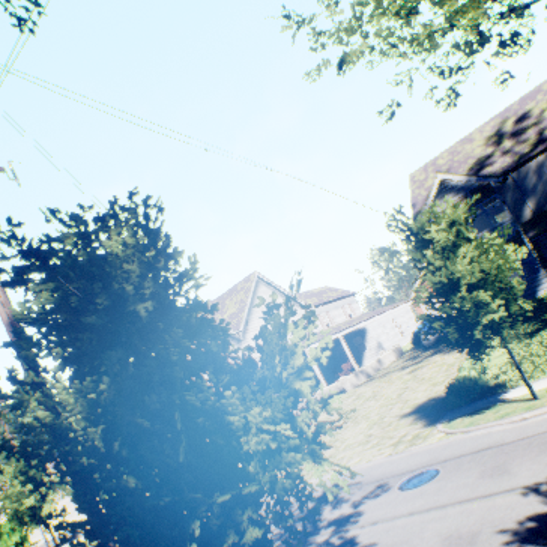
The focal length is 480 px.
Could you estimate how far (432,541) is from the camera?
26.5 ft

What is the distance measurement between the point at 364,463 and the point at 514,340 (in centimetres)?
945

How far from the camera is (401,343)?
4410cm

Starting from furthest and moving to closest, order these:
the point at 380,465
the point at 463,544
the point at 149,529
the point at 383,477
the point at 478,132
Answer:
the point at 478,132, the point at 380,465, the point at 383,477, the point at 463,544, the point at 149,529

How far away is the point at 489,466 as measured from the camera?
10.2m

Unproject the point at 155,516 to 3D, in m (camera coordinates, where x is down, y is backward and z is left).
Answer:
(2.37, -4.42, 1.15)

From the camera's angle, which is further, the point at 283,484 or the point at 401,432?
the point at 401,432

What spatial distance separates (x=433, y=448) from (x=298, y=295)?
1421 inches

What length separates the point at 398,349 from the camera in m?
39.4

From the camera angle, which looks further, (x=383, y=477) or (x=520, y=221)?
(x=520, y=221)

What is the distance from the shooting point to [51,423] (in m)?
4.19

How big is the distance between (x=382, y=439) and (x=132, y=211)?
1569 cm

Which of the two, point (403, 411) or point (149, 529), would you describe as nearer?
point (149, 529)

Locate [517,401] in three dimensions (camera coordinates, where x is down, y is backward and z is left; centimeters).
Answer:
(379, -1368, -706)

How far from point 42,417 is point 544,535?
703 centimetres

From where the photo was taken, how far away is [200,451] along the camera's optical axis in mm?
4974

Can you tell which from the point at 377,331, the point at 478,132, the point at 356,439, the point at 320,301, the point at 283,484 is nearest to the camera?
the point at 283,484

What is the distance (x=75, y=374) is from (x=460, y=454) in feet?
34.3

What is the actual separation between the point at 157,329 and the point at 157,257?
2.47ft

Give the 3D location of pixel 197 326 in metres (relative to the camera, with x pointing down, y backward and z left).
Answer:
(0.56, -4.75, 0.76)

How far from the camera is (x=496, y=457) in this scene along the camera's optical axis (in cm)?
1056

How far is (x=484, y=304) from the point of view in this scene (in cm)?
1313

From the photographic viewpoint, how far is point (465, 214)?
1344 centimetres
